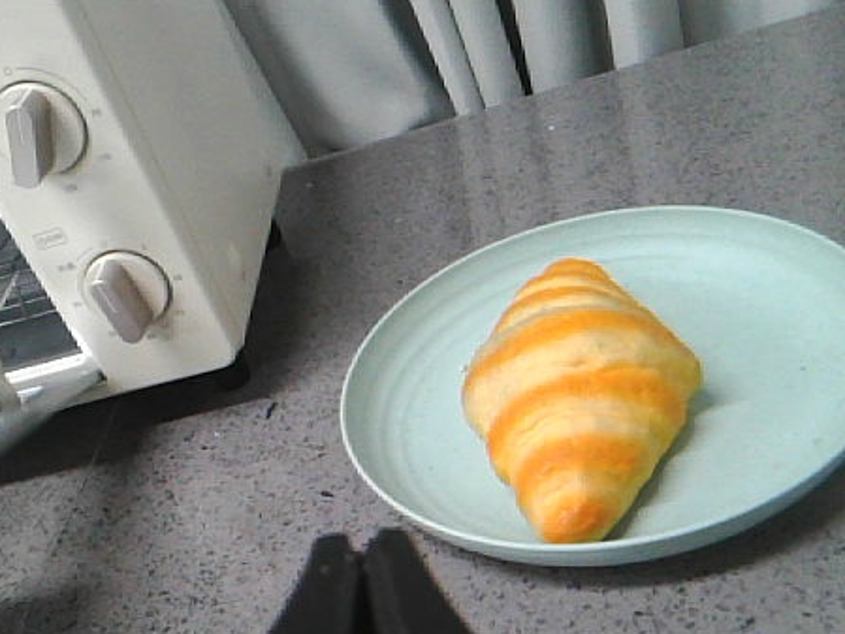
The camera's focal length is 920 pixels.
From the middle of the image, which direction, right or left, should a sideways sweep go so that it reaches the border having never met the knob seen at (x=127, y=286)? Right.
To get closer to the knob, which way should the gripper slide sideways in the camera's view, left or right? Left.
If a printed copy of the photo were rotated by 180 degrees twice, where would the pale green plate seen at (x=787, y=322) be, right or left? Right.
